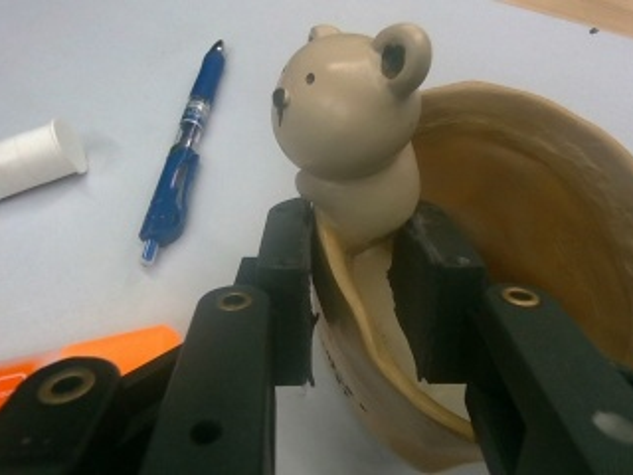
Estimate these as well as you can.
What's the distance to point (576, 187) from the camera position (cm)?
8.6 cm
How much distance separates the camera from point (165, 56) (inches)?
10.2 in
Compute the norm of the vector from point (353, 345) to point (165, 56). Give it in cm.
24.5 cm
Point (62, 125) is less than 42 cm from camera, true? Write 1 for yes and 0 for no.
1
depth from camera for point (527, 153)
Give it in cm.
9.2 cm
